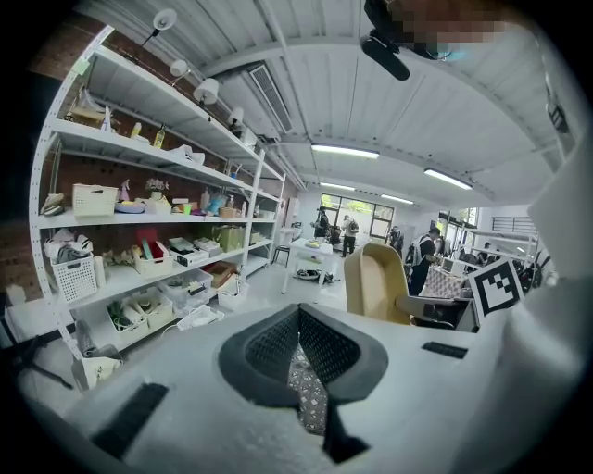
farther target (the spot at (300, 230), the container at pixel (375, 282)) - the spot at (300, 230)
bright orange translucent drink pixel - bright orange translucent drink not visible
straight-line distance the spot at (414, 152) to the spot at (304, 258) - 3.0 meters
